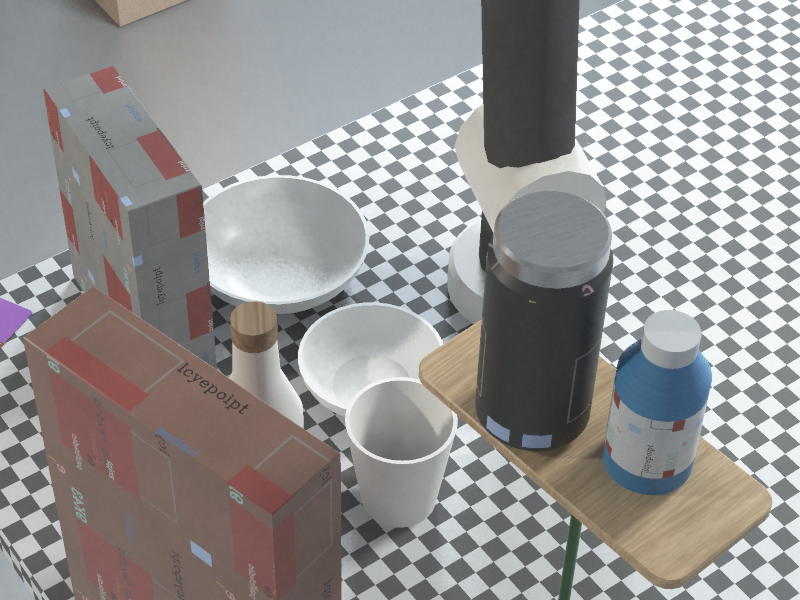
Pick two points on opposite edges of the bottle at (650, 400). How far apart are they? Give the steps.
Physical size: about 5.0 cm
Edge pixels: (612, 393), (704, 411)
Apparent size = sqrt((704 - 612)^2 + (411 - 393)^2) = 94 px
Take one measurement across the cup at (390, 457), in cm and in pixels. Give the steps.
Physical size: about 10.9 cm
Edge pixels: (373, 518), (413, 379)
Apparent size = sqrt((413 - 373)^2 + (518 - 379)^2) = 145 px
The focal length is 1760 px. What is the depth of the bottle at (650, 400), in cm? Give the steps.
Distance from the camera = focal length * physical size / apparent size = 1760 * 5.0 / 94 = 93.6 cm
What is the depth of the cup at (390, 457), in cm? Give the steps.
Distance from the camera = focal length * physical size / apparent size = 1760 * 10.9 / 145 = 132.3 cm
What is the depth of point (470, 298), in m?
1.43
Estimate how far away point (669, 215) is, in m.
1.54
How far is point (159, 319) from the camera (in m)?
1.33
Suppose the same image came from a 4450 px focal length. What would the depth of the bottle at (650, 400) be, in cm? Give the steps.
Distance from the camera = focal length * physical size / apparent size = 4450 * 5.0 / 94 = 236.7 cm
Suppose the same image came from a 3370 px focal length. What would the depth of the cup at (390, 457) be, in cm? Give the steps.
Distance from the camera = focal length * physical size / apparent size = 3370 * 10.9 / 145 = 253.3 cm
